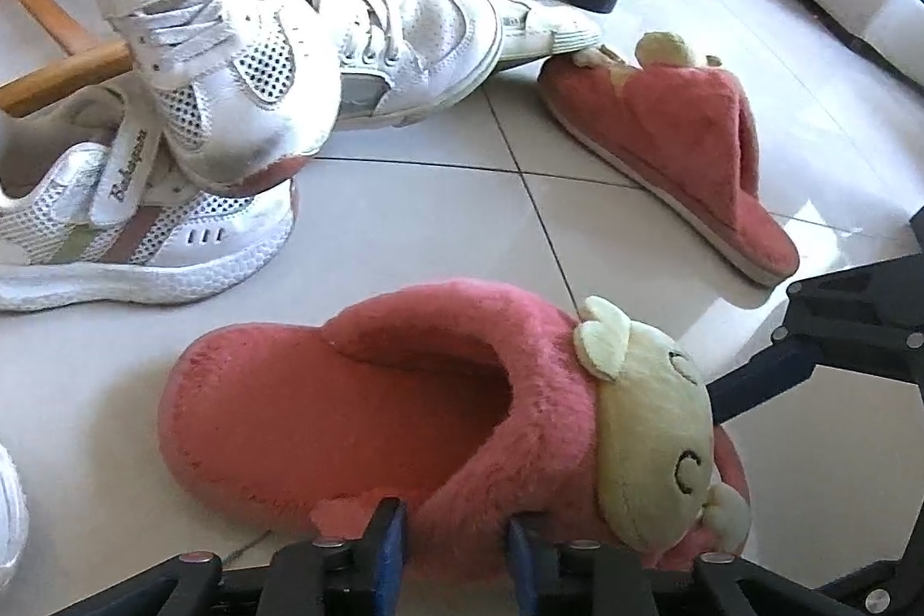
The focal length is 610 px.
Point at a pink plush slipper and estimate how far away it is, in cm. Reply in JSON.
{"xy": [457, 399], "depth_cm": 19.0}
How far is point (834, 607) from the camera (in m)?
0.074
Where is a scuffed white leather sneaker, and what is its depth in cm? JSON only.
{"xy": [236, 58], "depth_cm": 18.0}
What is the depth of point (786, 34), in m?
0.893
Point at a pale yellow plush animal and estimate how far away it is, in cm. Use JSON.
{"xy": [655, 484], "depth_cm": 15.8}
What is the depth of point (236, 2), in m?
0.174
